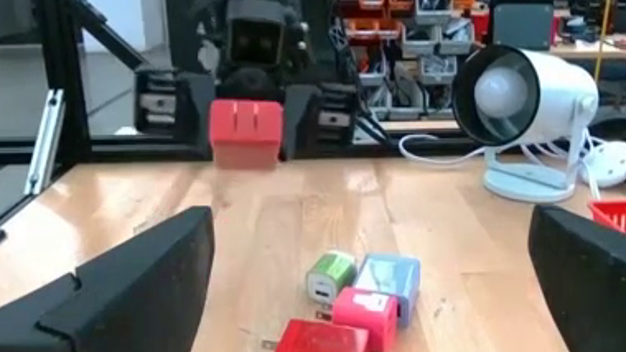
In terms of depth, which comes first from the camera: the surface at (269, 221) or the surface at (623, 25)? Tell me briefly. Should be the surface at (269, 221).
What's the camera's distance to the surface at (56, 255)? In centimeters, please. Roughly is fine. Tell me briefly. 50 centimetres or so.
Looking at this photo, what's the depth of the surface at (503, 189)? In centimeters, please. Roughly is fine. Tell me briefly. The surface at (503, 189) sits about 60 centimetres away.
